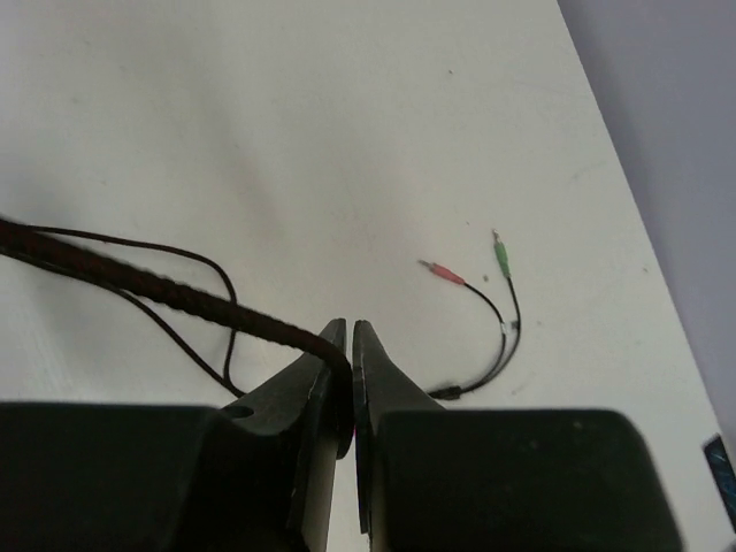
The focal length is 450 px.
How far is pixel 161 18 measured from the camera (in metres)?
0.364

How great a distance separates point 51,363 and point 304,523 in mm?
330

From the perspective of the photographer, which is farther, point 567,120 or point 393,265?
point 567,120

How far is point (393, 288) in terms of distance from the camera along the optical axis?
403mm

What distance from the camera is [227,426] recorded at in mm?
37

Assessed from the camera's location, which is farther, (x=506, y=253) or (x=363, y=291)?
(x=506, y=253)

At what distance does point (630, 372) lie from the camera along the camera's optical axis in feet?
1.559

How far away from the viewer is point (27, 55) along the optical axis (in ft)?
1.090

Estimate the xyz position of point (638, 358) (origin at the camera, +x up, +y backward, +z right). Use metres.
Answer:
(-0.081, -0.480, 0.291)

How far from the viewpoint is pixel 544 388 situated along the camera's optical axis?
0.441 m

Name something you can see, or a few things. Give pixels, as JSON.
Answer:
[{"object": "thin cable", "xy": [139, 282]}]

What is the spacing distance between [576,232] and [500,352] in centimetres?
15.6

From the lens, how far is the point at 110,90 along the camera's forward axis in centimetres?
34.8

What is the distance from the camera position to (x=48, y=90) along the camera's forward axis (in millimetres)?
334

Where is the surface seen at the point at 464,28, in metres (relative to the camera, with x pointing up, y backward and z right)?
(0.258, -0.453, 0.097)

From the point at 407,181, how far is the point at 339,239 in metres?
0.087

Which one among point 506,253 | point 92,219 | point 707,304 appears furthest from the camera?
point 707,304

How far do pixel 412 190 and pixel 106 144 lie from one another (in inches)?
10.02
